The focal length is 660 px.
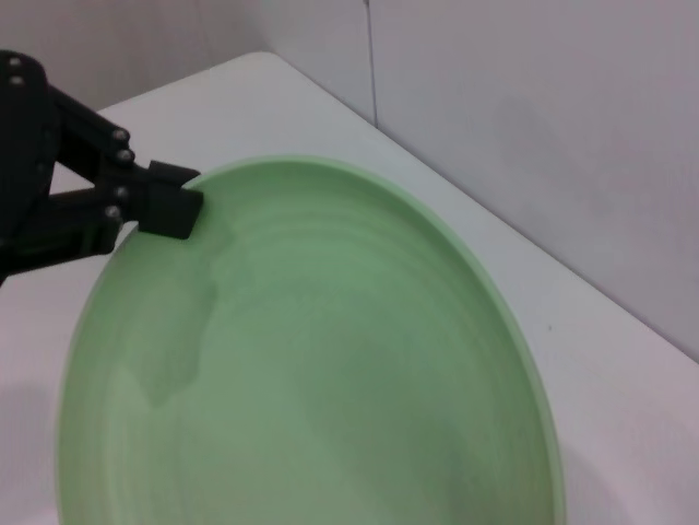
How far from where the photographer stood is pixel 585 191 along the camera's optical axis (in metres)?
0.442

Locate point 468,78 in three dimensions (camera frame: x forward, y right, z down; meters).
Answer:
(0.485, 0.081, -0.136)

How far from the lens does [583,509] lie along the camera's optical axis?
0.368 metres

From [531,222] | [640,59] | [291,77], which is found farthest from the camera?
[291,77]

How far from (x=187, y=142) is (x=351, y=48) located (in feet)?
0.596

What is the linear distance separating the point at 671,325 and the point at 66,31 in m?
0.844

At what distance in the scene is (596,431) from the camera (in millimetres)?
402

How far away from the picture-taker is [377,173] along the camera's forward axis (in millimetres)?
588

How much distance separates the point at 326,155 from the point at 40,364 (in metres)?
0.295

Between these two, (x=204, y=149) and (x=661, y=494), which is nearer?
(x=661, y=494)

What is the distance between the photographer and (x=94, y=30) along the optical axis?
36.30 inches

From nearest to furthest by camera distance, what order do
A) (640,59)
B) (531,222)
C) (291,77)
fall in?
(640,59), (531,222), (291,77)

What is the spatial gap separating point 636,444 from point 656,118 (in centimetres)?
18.9

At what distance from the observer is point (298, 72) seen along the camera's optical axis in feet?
2.357

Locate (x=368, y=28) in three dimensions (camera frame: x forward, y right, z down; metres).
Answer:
(0.563, 0.010, -0.199)

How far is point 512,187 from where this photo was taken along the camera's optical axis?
0.504m

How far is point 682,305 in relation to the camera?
420 mm

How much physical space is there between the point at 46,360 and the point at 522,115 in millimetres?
375

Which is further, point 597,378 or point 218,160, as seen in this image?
point 218,160

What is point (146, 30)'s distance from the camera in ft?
3.106

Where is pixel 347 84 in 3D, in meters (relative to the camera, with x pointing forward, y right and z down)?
(0.641, -0.009, -0.173)

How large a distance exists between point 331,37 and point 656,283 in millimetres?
367
